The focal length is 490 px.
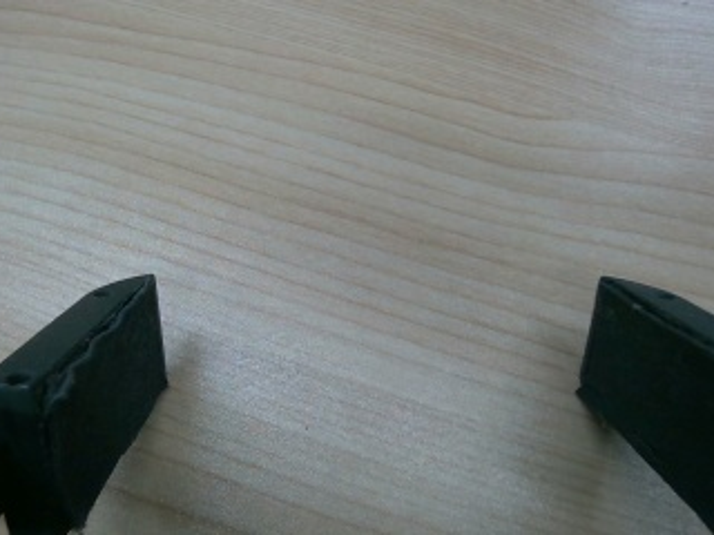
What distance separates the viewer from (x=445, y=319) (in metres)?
0.105

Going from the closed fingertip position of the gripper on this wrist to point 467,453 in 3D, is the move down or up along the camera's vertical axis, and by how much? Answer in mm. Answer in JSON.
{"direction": "down", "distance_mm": 29}

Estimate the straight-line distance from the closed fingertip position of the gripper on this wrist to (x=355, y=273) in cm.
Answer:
0.7

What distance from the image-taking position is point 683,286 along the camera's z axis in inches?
4.40

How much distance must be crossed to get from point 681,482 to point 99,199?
12.6cm

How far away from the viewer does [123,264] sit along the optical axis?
0.108 m

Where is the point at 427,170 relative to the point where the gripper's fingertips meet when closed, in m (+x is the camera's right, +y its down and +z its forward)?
(0.015, -0.031, 0.011)

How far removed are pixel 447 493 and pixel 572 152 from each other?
3.55 inches

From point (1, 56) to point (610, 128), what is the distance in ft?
0.578

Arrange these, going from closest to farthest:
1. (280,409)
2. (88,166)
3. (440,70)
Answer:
(280,409)
(88,166)
(440,70)

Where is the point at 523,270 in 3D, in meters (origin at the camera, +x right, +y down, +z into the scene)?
(0.037, 0.001, 0.112)

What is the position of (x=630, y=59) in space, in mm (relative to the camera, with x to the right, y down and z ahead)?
(80, -61, 146)

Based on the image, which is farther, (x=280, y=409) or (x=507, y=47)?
(x=507, y=47)

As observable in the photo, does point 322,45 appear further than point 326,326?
Yes

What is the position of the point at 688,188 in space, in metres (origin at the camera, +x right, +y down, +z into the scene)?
(0.082, -0.020, 0.125)

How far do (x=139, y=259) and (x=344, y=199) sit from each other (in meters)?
0.050

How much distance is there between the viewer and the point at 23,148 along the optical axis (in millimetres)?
122

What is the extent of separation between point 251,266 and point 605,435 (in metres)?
0.080

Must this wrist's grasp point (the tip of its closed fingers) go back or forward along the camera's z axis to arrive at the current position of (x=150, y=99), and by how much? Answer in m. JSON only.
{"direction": "forward", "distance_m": 0.019}

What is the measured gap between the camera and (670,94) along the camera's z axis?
14.0 cm

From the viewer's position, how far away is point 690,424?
0.218 feet

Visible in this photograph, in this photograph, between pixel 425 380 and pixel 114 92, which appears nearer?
pixel 425 380

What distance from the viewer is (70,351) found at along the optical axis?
60 millimetres

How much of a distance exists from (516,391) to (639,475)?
0.084ft

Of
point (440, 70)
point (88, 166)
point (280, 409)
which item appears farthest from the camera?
point (440, 70)

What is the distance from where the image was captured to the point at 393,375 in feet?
0.325

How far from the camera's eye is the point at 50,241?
11.0 cm
